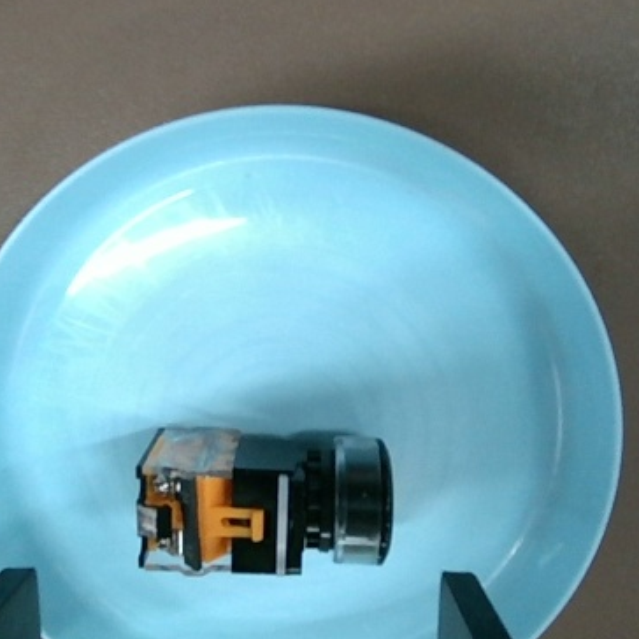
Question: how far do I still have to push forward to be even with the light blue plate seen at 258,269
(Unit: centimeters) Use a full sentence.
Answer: The fingertips would come level with the light blue plate seen at 258,269 after a forward move of 3.2 centimeters.

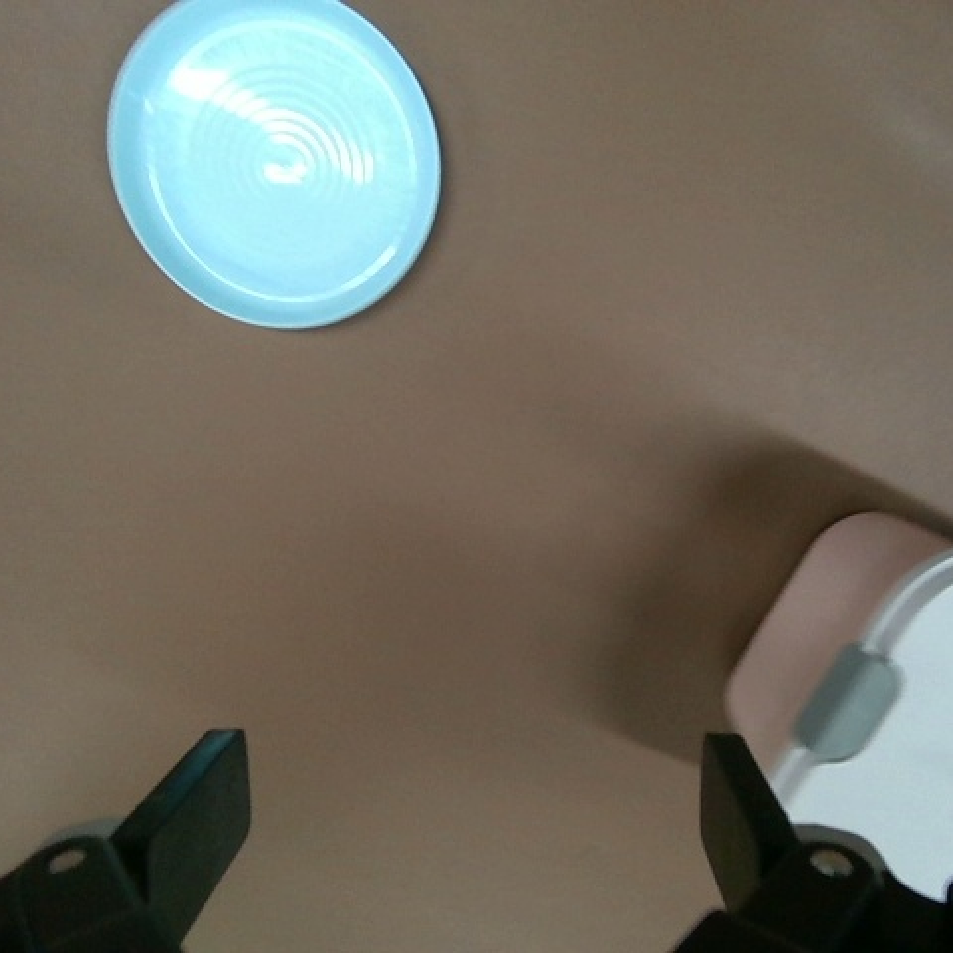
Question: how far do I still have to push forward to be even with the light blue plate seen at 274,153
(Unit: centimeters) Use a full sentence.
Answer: The fingertips would come level with the light blue plate seen at 274,153 after a forward move of 30.7 centimeters.

